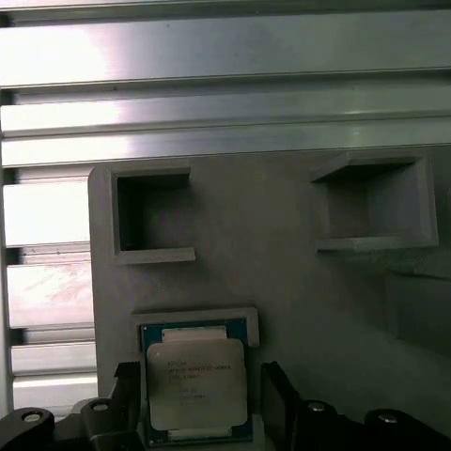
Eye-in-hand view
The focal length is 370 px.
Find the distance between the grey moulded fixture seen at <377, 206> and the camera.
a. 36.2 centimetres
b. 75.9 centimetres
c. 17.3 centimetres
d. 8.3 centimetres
c.
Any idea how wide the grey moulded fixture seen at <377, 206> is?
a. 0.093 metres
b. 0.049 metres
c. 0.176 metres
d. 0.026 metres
b.
